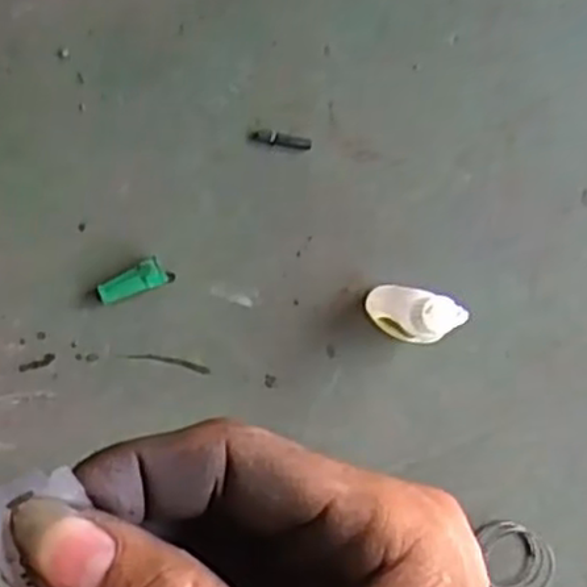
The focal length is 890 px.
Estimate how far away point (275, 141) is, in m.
0.429
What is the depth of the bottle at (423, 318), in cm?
40.2
